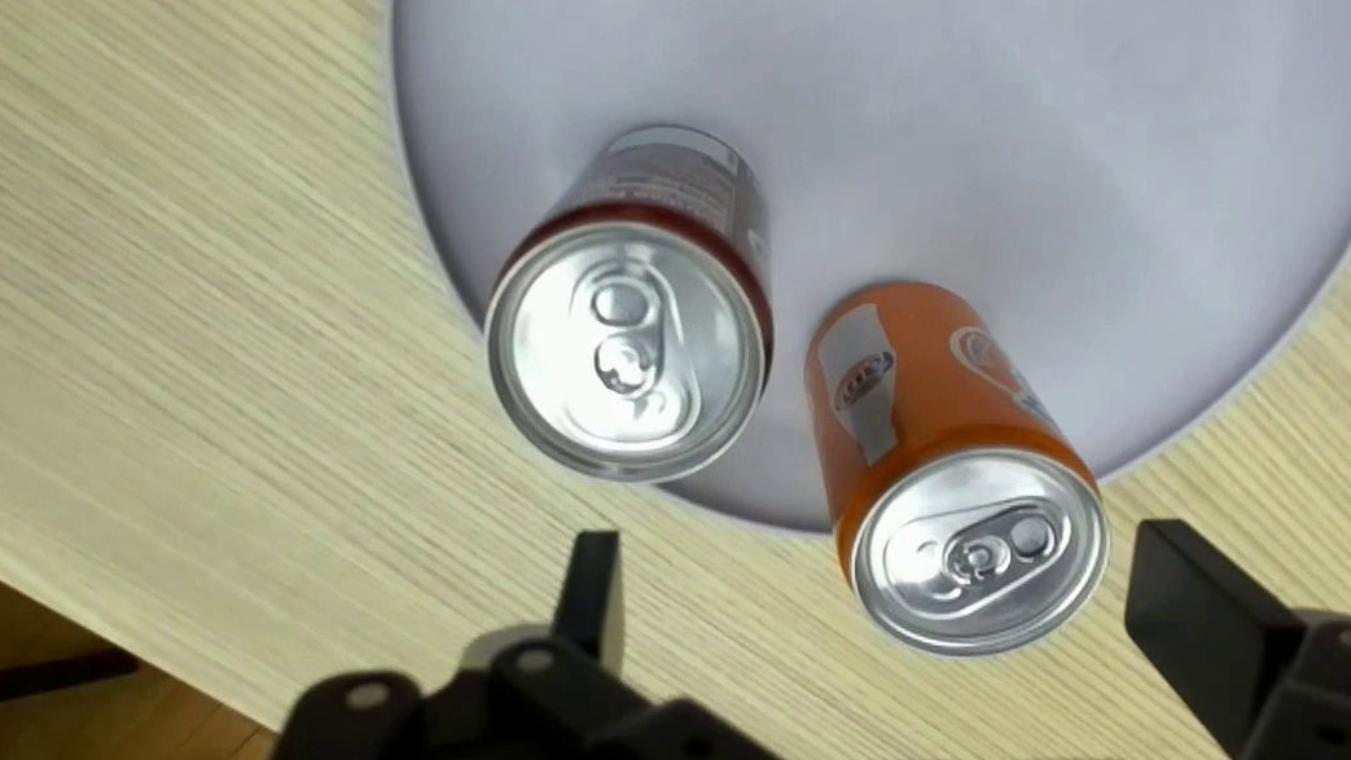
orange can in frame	yes
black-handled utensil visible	no
